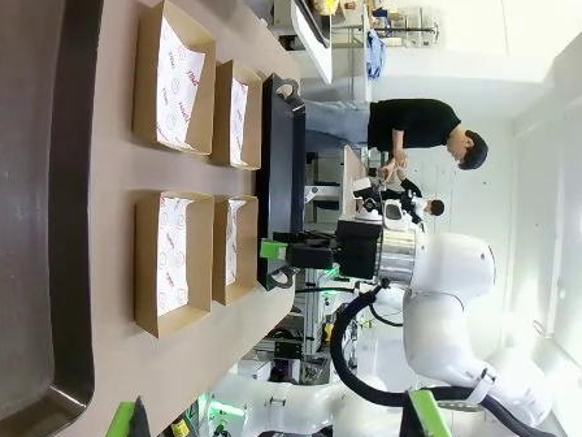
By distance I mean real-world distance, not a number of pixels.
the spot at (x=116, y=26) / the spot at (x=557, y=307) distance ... 390.8 cm
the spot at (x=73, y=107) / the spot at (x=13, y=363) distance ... 19.0 cm
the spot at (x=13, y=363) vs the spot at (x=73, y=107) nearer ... The spot at (x=13, y=363)
